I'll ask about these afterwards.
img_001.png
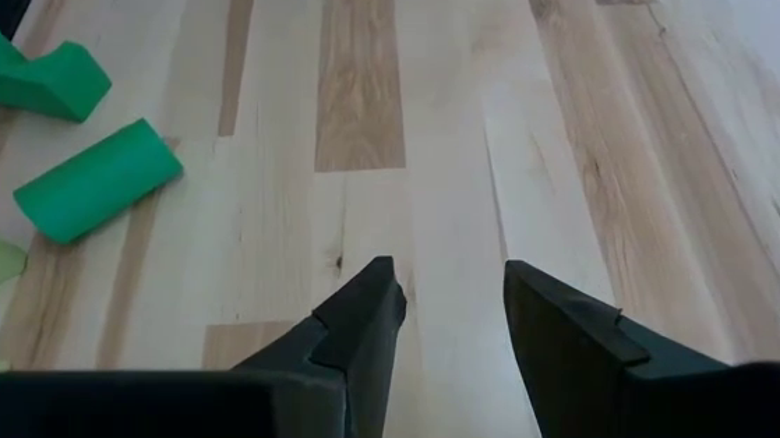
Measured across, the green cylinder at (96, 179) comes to three centimetres.
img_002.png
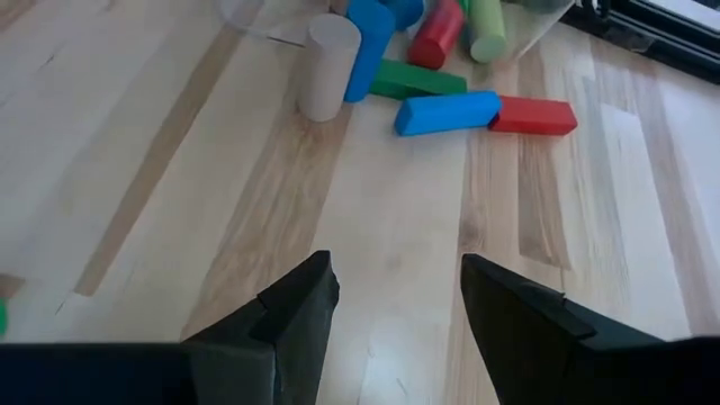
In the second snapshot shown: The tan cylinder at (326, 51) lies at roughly twenty centimetres from the camera.
